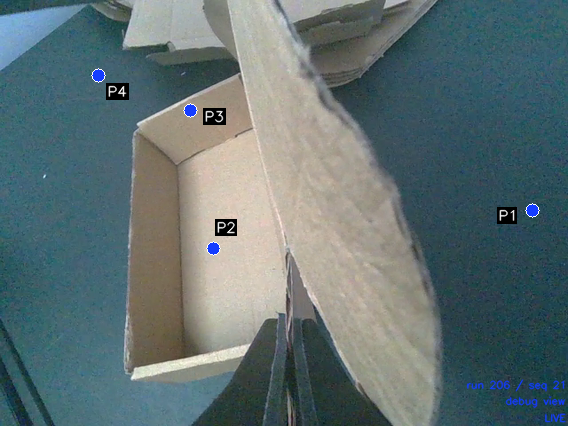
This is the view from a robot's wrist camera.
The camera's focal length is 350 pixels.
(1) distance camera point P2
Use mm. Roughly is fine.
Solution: 250 mm
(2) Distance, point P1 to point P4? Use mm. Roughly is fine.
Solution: 511 mm
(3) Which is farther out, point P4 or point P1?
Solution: Point P4
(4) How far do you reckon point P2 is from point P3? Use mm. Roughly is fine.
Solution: 107 mm
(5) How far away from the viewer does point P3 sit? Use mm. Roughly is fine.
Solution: 264 mm
